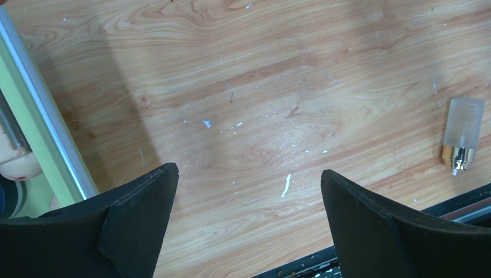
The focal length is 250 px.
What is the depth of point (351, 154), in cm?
35.5
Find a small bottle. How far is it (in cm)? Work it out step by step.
Location: (462, 128)
Edges: (454, 175), (468, 98)
Size in the image = √((468 - 454)² + (175 - 98)²) = 78 px
Physical size ≈ 11.1 cm
Depth = focal length × physical size / size in the image = 250 × 11.1 / 78 = 35.6 cm
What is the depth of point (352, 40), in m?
0.34
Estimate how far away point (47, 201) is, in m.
0.24
